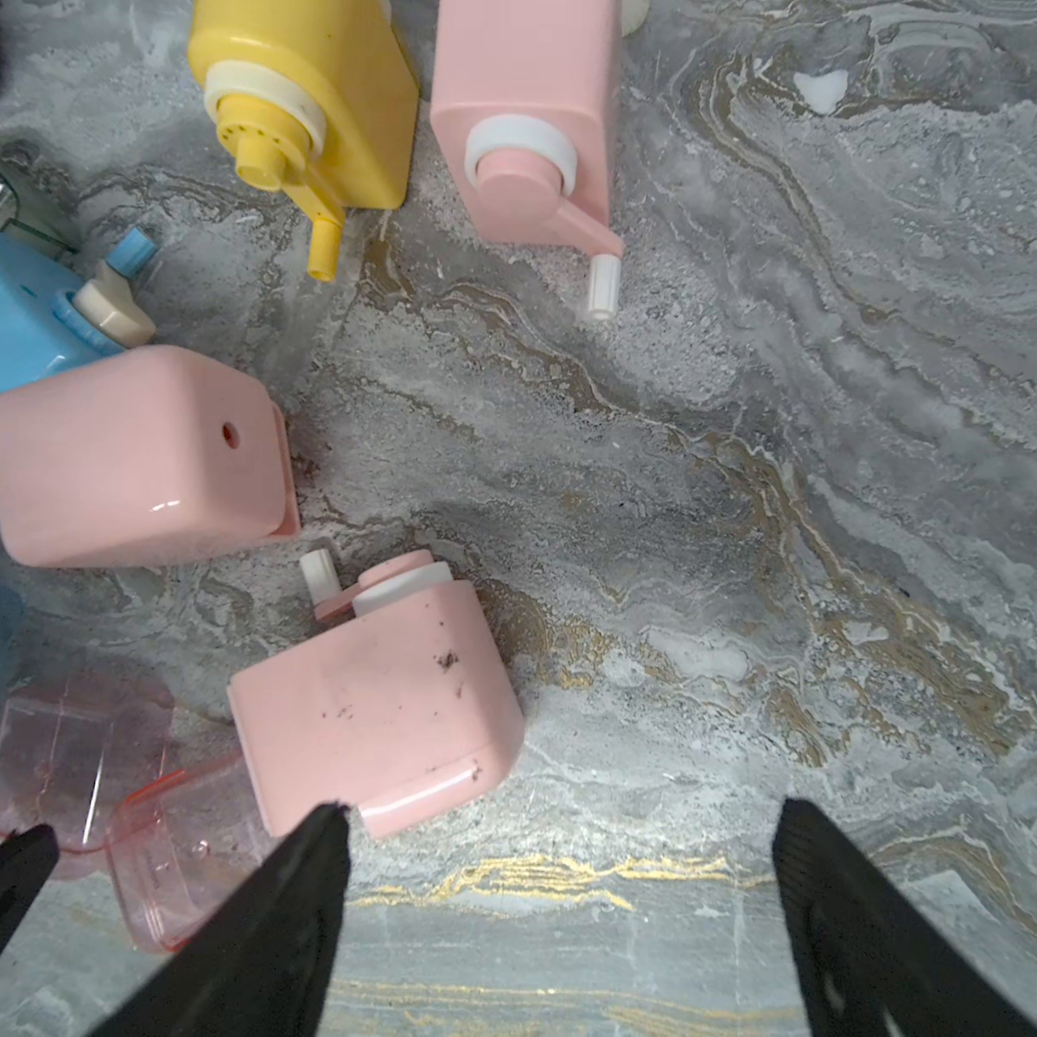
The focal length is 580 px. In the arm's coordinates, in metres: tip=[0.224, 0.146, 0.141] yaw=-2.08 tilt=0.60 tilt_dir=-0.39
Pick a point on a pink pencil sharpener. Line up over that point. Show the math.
Pink pencil sharpener: at (378, 718)
Where the gripper would land: (598, 696)
Error right in the picture ≈ -0.066 m
Error up in the picture ≈ 0.001 m
Picture right, in the arm's axes = (cos(yaw), sin(yaw)) = (cos(-2.08), sin(-2.08)) = (-0.487, -0.873)
Picture up, in the arm's axes = (-sin(yaw), cos(yaw)) = (0.873, -0.487)
Move = error right × picture right + error up × picture up = -0.066 × (-0.487, -0.873) + 0.001 × (0.873, -0.487) = (0.033, 0.057) m
Goal = tip + move = (0.224, 0.146) + (0.033, 0.057) = (0.257, 0.203) m
Distance to move = √(0.033² + 0.057²) = 0.066 m
Lined up before moving (within 0.02 m)? 0.066 ≥ 0.02, so no
